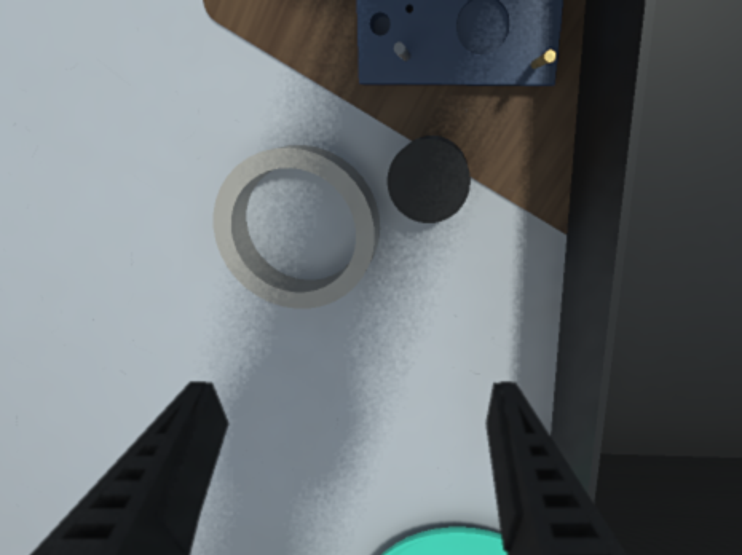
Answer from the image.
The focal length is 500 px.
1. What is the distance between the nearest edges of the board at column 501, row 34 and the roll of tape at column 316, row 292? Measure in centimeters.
about 4.3 cm
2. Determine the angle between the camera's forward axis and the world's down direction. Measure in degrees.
about 21°
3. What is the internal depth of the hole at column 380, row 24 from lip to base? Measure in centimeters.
about 1.4 cm
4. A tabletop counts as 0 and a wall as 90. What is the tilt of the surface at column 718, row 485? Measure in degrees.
about 90°
